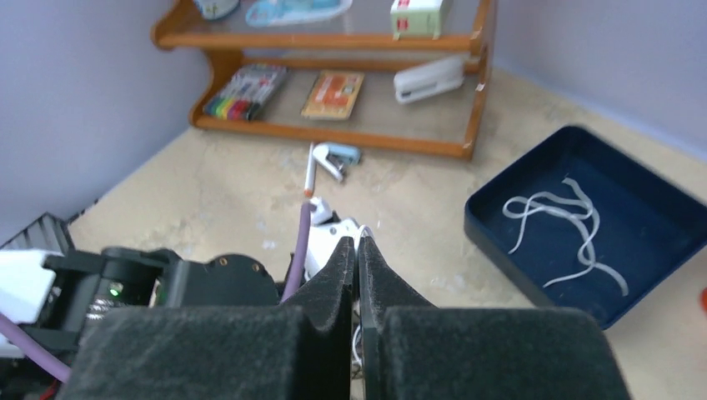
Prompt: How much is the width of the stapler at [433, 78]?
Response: 4.5 centimetres

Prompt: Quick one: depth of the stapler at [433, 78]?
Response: 53.1 centimetres

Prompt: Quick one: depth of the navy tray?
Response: 40.6 centimetres

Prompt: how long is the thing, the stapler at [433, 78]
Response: 10.4 centimetres

